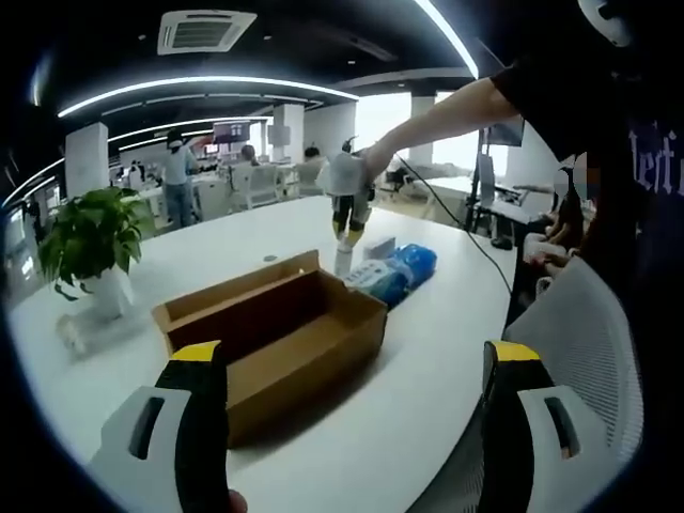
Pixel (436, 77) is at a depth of 350 centimeters.
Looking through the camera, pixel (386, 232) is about 85 centimeters away.
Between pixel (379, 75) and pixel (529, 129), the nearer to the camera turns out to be pixel (529, 129).
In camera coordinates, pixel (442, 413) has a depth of 23 centimeters.
